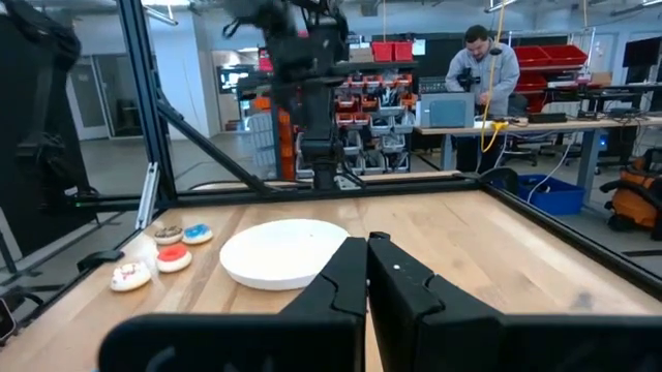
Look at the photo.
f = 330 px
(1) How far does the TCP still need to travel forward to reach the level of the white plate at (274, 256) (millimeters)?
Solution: Still 340 millimeters.
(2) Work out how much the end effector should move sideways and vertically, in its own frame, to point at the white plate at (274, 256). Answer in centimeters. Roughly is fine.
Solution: Go 10 centimeters left and 22 centimeters down.
